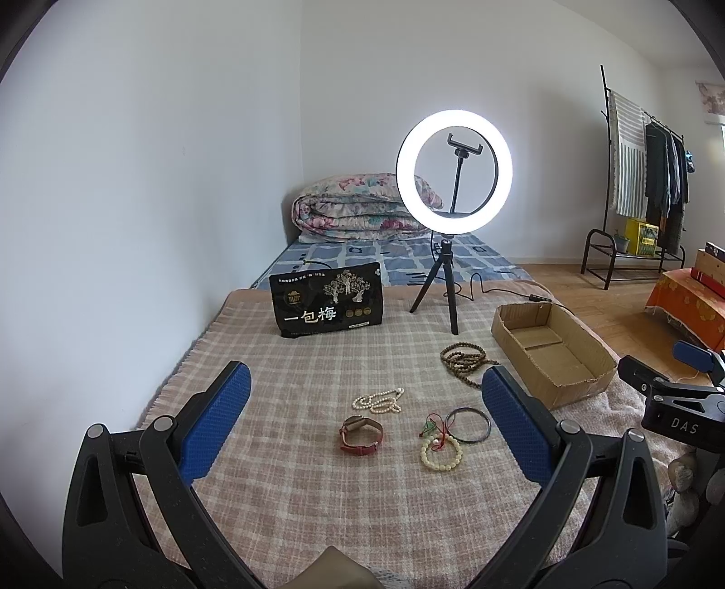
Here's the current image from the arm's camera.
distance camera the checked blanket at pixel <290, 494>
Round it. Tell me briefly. Close to 26 cm.
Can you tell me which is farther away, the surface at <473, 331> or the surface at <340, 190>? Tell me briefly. the surface at <340, 190>
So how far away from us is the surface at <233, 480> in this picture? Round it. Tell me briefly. About 27 cm from the camera.
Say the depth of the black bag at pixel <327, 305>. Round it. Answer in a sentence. Its depth is about 59 cm.
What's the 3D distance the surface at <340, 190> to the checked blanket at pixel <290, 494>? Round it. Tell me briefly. Roughly 123 cm.
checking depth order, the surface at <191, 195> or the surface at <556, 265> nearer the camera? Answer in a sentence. Pretty sure it's the surface at <191, 195>.
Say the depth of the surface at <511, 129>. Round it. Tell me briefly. Maybe 153 cm.
